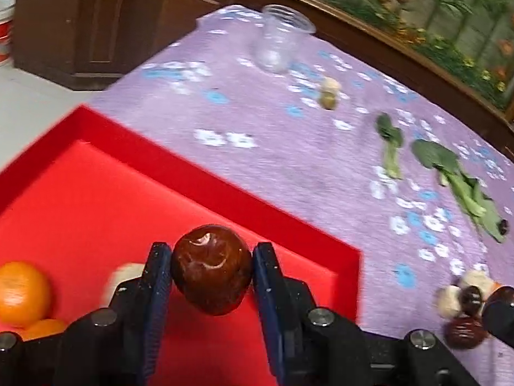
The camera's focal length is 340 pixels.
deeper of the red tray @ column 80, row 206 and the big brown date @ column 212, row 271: the red tray
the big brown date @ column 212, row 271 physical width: 2.9cm
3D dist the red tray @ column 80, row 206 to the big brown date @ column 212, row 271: 13.7cm
